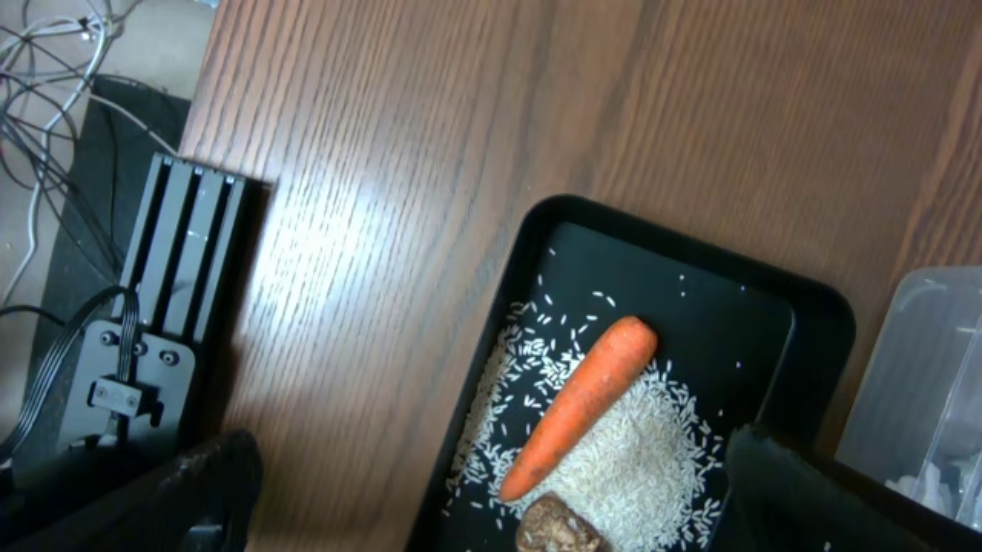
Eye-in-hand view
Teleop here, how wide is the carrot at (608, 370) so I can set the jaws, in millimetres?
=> Just about 27 millimetres.
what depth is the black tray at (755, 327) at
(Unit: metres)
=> It's about 0.298 metres away.
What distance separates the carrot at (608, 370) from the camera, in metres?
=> Its depth is about 0.277 metres.
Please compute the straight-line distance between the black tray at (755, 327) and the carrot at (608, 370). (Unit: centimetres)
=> Approximately 9.8 centimetres.
